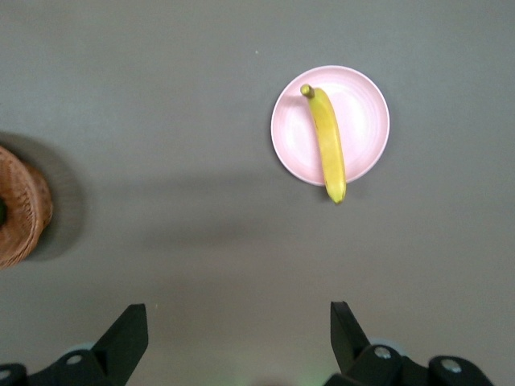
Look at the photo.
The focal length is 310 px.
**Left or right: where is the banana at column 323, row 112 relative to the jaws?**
The banana at column 323, row 112? right.

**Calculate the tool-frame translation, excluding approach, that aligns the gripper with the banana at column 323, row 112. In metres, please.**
Move the gripper 0.121 m right and 0.155 m up.

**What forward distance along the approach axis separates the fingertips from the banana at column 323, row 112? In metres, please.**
Approx. 0.378 m.

